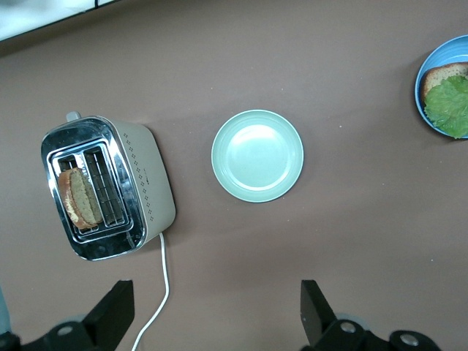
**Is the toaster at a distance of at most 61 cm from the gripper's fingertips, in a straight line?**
yep

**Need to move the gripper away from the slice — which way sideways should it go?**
right

